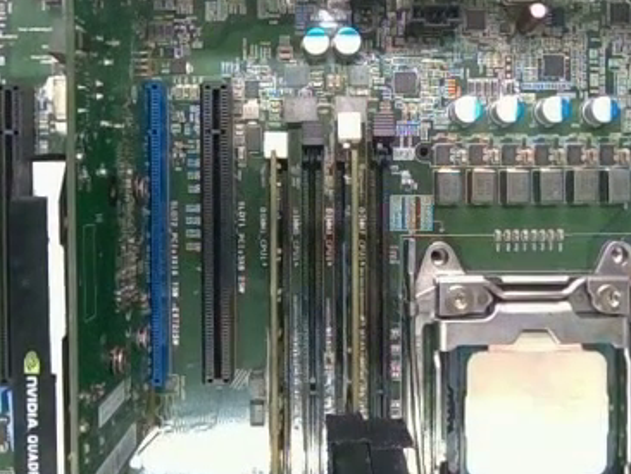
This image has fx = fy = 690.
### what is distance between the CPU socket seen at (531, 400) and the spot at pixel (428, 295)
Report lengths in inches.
1.7

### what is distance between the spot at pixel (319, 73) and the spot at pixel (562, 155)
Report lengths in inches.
3.1

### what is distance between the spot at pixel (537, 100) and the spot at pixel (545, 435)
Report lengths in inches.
4.0

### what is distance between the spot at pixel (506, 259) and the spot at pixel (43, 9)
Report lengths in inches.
6.4

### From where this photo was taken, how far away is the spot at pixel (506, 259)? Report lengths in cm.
21.2

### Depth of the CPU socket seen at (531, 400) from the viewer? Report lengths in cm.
20.8

